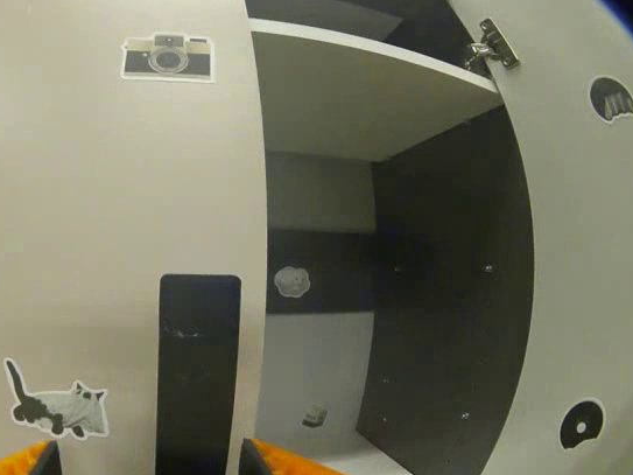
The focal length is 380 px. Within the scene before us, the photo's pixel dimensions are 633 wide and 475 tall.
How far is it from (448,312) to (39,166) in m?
0.403

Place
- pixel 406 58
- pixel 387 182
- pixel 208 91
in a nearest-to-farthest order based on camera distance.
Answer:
1. pixel 208 91
2. pixel 406 58
3. pixel 387 182

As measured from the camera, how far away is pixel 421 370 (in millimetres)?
422

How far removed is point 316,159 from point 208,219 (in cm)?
37.7

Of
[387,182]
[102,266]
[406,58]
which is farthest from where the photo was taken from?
[387,182]

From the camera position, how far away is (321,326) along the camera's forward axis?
1.699 ft

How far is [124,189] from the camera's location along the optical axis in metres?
0.154

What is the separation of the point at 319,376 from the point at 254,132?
1.445 feet

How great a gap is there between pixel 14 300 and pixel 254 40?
0.244 m

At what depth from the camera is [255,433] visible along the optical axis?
47.8cm

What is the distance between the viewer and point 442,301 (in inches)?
16.07

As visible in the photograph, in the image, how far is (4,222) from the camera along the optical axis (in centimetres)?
12.9

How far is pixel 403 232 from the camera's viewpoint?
0.487 metres

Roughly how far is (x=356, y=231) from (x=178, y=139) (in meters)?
0.397

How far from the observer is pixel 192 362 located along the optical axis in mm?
128

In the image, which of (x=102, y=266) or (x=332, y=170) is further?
(x=332, y=170)

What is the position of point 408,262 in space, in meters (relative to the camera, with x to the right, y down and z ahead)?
(0.122, 0.032, 0.476)

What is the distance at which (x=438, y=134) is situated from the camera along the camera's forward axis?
40.9cm

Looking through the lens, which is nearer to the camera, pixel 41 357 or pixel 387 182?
pixel 41 357

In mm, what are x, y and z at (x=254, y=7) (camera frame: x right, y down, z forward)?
(-36, -309, 369)

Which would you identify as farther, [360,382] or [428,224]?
[360,382]

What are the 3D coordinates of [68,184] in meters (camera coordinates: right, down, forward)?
(-0.112, -0.031, 0.144)

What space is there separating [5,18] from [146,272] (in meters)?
0.214
